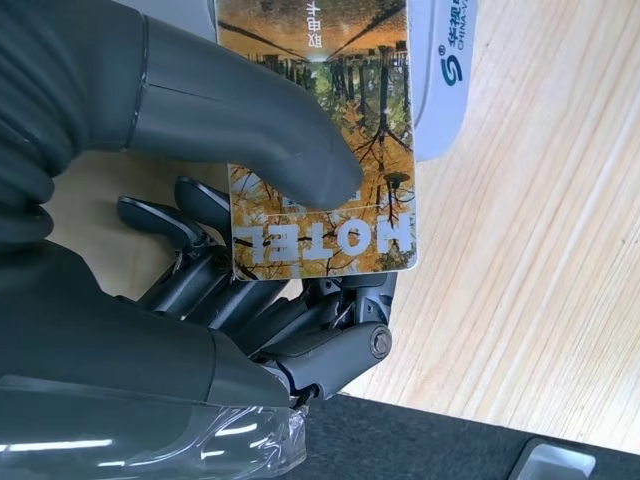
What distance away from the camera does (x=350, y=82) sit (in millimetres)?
119

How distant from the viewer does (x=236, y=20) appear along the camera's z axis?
11.6 centimetres

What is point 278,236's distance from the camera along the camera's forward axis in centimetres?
12.8

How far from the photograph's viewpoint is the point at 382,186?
122 mm

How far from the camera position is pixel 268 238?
0.421ft

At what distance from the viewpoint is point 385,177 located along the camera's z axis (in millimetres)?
121

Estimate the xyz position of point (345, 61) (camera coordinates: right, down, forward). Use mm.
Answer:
(7, -49, 118)

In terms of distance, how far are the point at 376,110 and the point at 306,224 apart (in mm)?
38

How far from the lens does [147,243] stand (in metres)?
0.17

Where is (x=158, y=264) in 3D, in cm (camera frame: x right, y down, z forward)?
(-6.2, 1.0, 17.0)

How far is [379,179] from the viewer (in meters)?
0.12

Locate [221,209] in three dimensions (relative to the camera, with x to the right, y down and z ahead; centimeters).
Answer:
(-3.1, -1.0, 14.2)

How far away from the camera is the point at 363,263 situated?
125 millimetres
